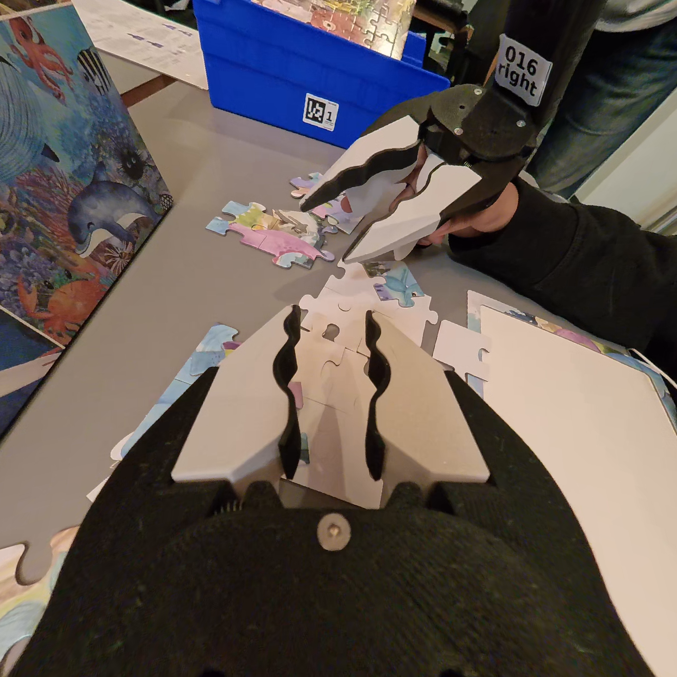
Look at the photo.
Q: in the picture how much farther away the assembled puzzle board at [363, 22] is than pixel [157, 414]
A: 25.9 cm
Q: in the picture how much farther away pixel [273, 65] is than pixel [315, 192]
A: 12.9 cm
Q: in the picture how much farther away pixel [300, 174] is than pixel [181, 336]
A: 14.2 cm
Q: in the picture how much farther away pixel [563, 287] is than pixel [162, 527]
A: 22.9 cm
